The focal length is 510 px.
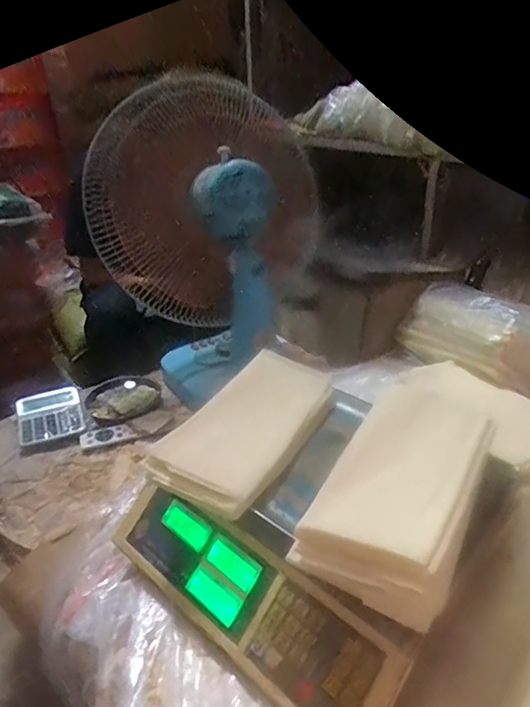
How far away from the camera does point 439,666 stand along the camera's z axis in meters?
0.463

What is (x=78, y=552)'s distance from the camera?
62.5 centimetres

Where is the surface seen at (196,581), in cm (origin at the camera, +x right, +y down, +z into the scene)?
(-6.8, 22.8, 51.3)

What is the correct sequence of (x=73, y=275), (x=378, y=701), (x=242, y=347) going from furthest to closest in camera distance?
(x=73, y=275) → (x=242, y=347) → (x=378, y=701)

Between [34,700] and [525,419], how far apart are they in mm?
920

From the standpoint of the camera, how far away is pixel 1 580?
2.138 feet

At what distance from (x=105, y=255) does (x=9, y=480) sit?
386mm

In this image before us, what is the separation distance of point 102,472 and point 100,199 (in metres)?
0.440

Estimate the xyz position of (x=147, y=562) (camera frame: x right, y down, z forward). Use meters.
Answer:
(-0.127, 0.225, 0.555)

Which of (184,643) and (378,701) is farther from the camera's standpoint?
(184,643)

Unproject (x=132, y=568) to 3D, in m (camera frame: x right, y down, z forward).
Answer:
(-0.146, 0.237, 0.566)

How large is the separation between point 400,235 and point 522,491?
0.745 m

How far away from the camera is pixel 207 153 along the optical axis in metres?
0.895

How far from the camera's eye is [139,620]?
0.523 metres

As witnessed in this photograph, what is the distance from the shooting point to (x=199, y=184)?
825 millimetres

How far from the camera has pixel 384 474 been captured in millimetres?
474

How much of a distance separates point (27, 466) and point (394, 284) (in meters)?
0.680

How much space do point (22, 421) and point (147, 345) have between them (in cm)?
39.3

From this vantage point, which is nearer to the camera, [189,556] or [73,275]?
[189,556]

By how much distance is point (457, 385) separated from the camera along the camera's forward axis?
2.375 ft

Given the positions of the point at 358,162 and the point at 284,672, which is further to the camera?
the point at 358,162

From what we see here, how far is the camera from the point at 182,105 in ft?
2.711

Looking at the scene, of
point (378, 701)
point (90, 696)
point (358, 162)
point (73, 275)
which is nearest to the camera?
point (378, 701)
